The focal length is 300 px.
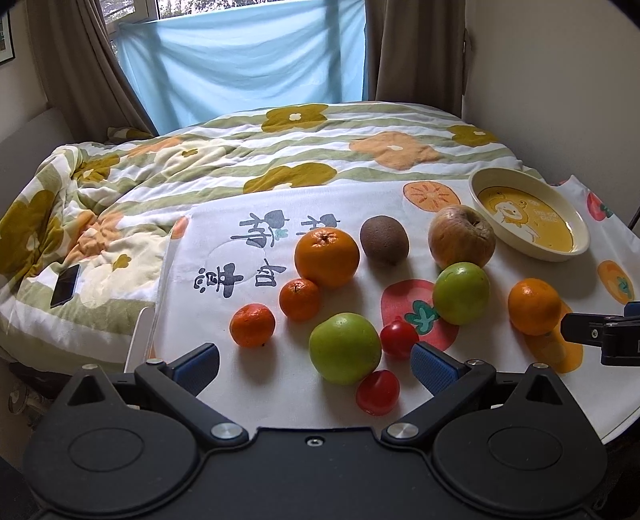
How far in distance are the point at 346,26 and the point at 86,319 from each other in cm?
164.2

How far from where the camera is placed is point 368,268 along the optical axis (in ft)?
0.984

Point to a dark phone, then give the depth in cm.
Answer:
(65,285), 55.6 cm

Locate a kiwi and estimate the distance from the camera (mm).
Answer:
(384,245), 278 mm

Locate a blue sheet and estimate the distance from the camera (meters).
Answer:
(248, 60), 1.192 meters

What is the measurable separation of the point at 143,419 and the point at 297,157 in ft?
2.846

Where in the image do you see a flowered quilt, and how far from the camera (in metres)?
(280, 132), 1.004 metres

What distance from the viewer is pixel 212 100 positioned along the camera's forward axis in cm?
130.9

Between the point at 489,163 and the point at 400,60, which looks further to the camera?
the point at 400,60

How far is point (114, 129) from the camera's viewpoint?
1.221m

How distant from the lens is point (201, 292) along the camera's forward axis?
289 millimetres

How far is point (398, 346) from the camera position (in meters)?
0.218

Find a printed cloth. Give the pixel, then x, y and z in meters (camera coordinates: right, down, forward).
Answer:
(280,384), at (-0.027, 0.084, 0.223)

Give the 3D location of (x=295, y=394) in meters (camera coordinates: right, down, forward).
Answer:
(-0.015, 0.090, 0.217)

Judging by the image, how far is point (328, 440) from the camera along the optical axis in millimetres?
60

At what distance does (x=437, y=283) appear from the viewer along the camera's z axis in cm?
24.0

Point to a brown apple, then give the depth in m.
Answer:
[462, 242], 0.244 m

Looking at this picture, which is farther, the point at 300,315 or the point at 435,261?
the point at 435,261

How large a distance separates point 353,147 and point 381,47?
0.761m

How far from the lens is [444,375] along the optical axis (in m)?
0.104

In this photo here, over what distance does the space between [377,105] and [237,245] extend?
1.106 m

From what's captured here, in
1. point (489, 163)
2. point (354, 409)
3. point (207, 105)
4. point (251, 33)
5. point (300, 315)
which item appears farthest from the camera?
point (207, 105)

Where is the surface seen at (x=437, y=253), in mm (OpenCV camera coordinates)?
(118, -24, 271)
